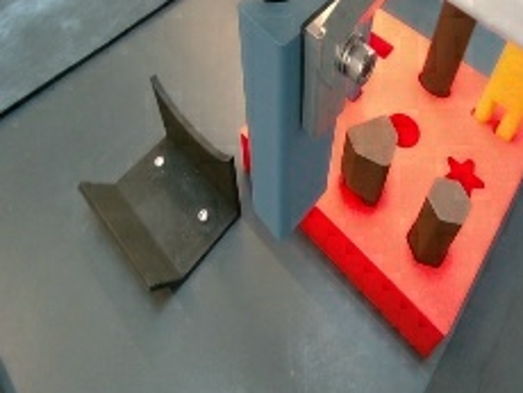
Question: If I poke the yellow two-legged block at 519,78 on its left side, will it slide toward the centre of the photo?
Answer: no

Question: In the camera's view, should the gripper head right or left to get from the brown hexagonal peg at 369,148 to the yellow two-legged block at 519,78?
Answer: right

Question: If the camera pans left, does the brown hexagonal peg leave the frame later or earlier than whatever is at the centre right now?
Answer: earlier

